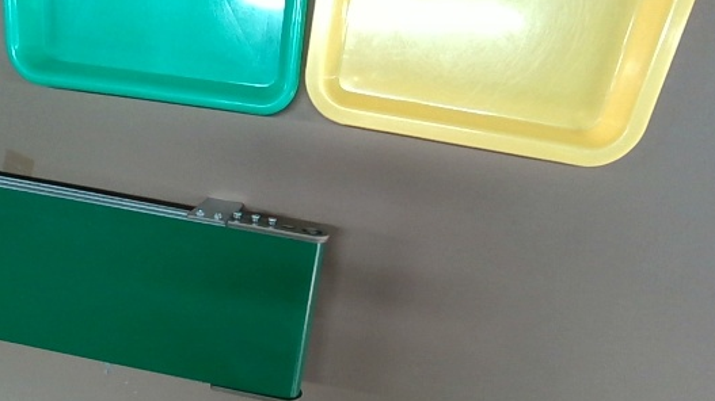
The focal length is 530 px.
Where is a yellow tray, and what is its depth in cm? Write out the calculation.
Position in the image: (525, 42)
Edges: (310, 48), (674, 48)
Apparent size = 674 - 310 = 364 px
Actual size ≈ 26.7 cm
Depth = focal length * actual size / apparent size = 530 * 26.7 / 364 = 38.9 cm
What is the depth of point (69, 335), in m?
0.476
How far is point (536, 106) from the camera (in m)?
0.425
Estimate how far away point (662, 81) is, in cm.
38.5
